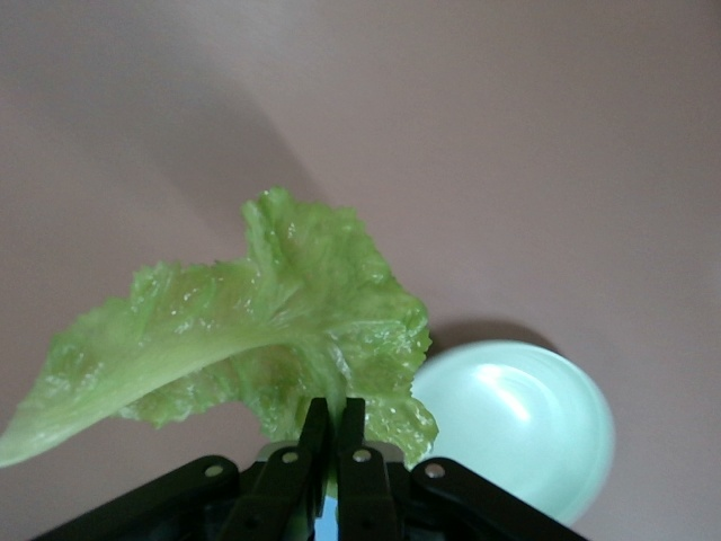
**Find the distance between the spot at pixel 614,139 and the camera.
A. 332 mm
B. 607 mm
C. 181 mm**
A.

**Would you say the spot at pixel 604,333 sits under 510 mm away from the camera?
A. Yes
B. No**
A.

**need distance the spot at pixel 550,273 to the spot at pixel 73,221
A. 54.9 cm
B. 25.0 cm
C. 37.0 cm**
C.

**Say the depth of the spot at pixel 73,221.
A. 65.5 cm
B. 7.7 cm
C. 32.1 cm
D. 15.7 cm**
C.

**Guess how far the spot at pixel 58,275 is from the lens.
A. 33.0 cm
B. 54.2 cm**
A.

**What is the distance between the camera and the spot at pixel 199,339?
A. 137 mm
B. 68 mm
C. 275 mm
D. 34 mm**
A.

